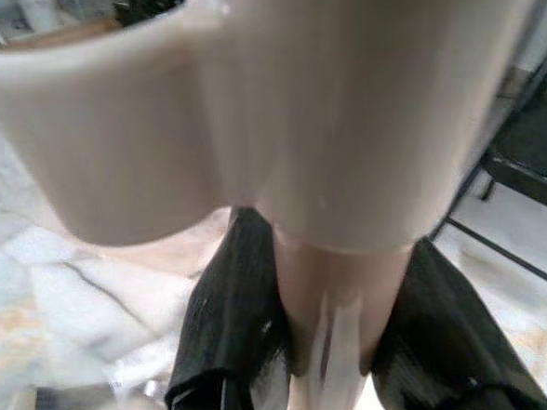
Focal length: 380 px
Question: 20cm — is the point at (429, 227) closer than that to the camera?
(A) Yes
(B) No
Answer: A

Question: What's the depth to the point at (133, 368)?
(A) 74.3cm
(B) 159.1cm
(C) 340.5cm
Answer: A

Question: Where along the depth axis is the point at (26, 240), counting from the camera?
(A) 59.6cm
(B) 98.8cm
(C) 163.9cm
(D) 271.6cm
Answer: B

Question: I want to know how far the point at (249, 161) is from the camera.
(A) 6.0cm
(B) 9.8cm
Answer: A

